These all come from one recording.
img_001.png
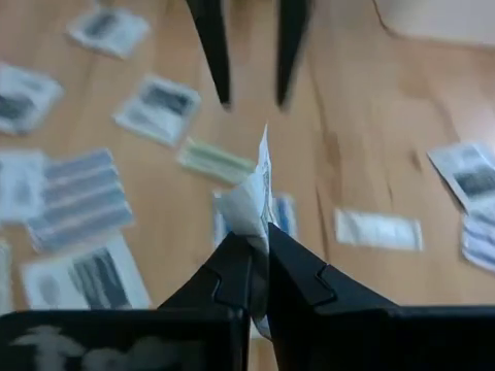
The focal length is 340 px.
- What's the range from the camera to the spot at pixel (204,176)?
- 230 mm.
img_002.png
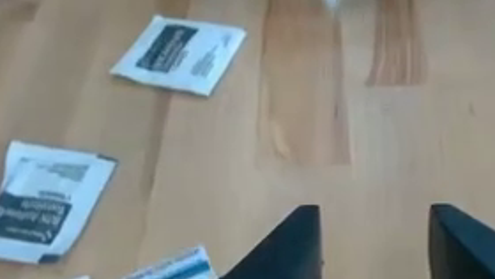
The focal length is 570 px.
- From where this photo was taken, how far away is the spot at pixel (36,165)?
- Its depth is about 274 mm.
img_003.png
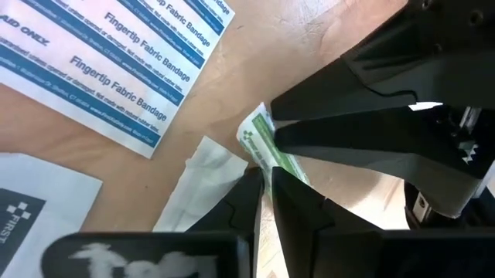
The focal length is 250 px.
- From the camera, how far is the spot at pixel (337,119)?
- Around 108 mm.
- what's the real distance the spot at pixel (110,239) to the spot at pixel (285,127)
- My estimate is 90 mm.
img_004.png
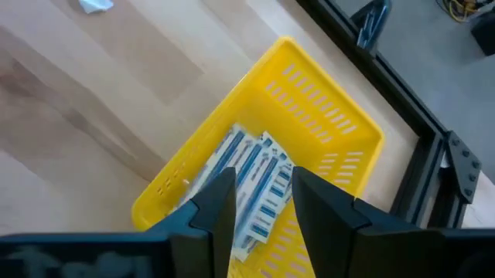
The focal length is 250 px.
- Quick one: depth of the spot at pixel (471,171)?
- About 287 mm.
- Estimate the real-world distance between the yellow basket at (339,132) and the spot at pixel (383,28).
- Somewhere around 135 mm.
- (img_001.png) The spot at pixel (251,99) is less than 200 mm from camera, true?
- no
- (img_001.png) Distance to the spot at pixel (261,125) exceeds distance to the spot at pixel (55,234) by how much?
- About 69 mm.
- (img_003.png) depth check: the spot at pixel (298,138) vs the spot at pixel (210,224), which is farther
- The spot at pixel (298,138) is more distant.
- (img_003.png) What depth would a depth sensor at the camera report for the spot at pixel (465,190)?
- 99 mm from the camera.
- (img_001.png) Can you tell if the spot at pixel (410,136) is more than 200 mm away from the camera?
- yes
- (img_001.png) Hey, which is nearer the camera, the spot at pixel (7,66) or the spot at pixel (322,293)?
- The spot at pixel (322,293).
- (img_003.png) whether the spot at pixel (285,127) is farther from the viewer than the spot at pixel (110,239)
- yes
